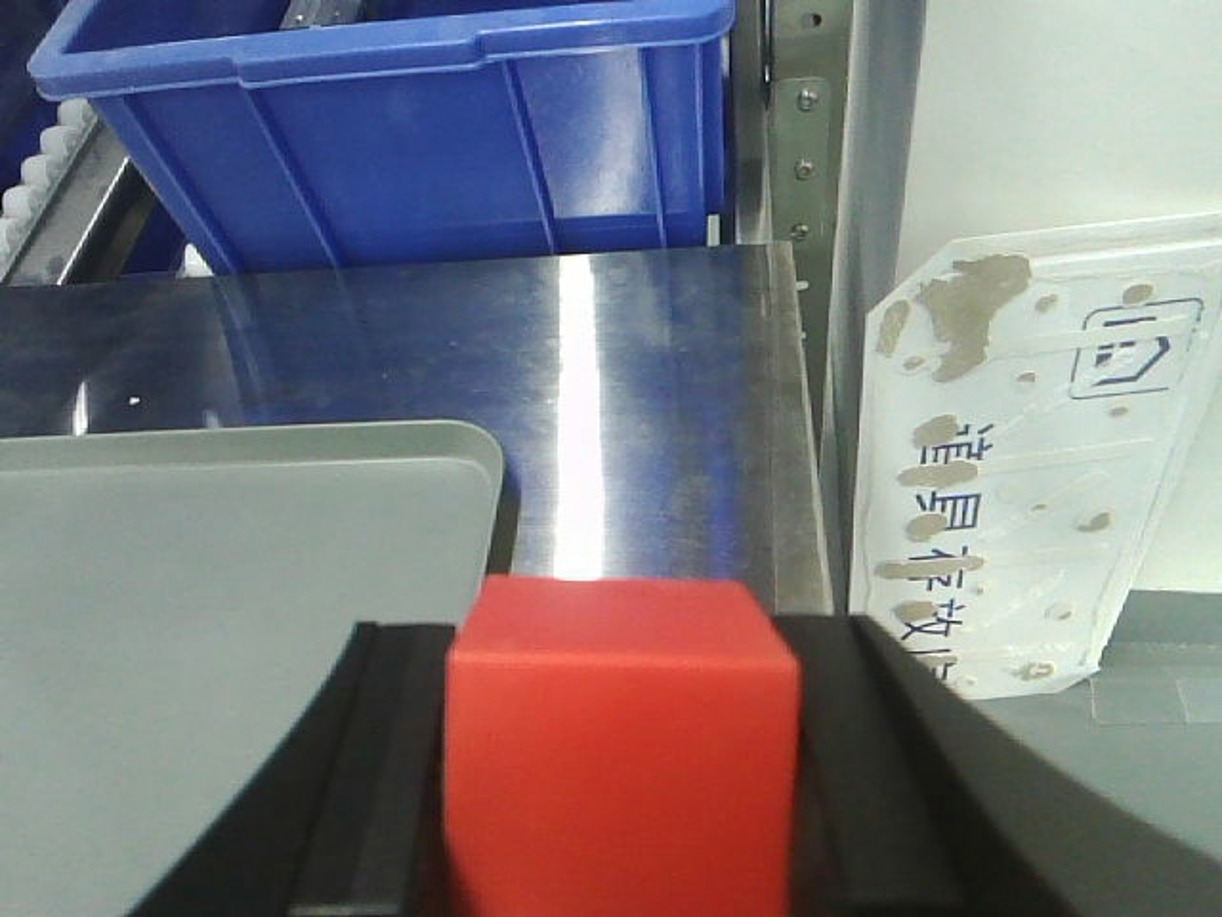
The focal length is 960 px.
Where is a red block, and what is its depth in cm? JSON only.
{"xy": [613, 753], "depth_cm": 8.6}
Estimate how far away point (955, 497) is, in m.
0.906
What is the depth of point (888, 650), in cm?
10.0
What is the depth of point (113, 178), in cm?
65.5
